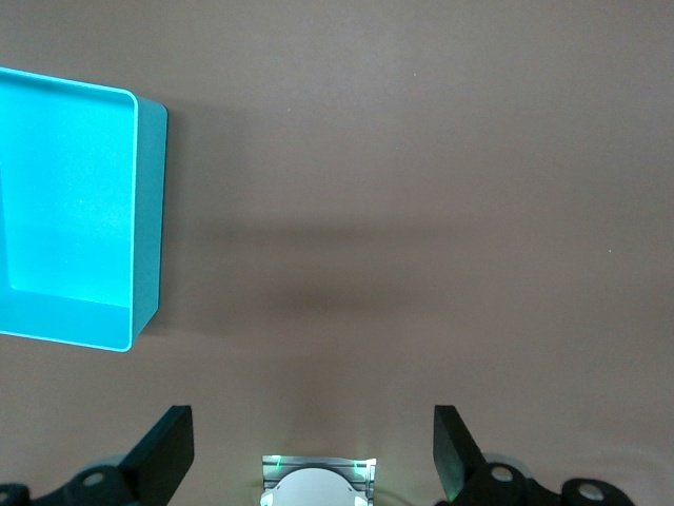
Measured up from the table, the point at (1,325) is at 89 mm.
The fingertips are 424 mm off the table.
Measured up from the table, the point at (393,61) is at 0 mm.
